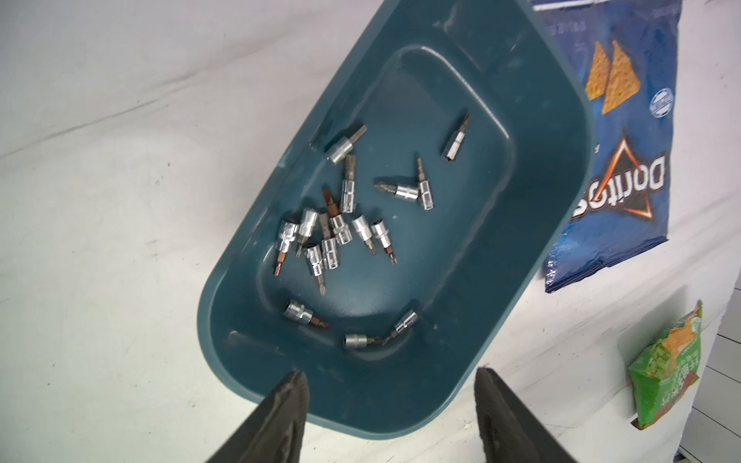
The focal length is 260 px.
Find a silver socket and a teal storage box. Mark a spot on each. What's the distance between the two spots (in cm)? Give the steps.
Silver socket: at (340, 228), depth: about 18.7 cm
Teal storage box: at (444, 58), depth: about 18.7 cm
Offset across the image: about 13.6 cm
Depth offset = 18.7 - 18.7 = 0.0 cm
Straight-line distance = sqrt(offset across the image^2 + depth offset^2) = sqrt(13.6^2 + 0.0^2) = 13.6 cm
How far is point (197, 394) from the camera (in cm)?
19.0
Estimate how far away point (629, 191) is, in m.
0.246
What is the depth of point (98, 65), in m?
0.137
